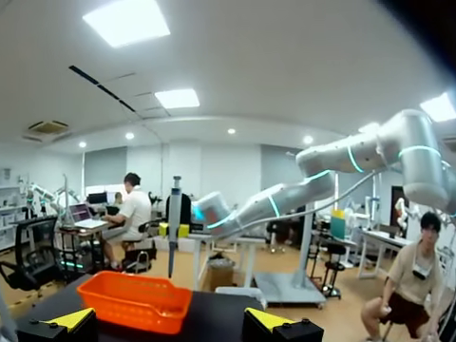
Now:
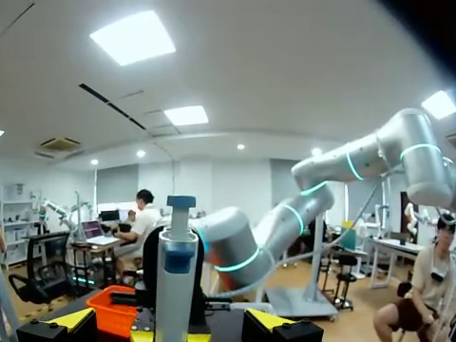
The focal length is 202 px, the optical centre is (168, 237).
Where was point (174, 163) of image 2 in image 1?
[163, 146]
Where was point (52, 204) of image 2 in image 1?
[40, 188]
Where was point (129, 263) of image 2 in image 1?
[117, 246]
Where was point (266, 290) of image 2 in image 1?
[254, 274]
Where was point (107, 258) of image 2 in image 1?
[95, 242]
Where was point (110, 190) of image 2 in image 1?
[98, 173]
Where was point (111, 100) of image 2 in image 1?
[101, 82]
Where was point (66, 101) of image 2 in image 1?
[56, 83]
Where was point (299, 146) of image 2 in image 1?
[290, 133]
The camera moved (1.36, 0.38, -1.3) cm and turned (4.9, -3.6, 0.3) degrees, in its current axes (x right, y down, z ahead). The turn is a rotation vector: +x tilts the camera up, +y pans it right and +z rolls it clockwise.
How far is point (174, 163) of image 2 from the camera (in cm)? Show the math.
In image 1: (163, 146)
Lens distortion: too large to triangulate
Estimated depth ≈ 538.5 cm
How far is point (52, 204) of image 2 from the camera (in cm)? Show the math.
In image 1: (40, 188)
Lens distortion: too large to triangulate
Estimated depth ≈ 249.2 cm
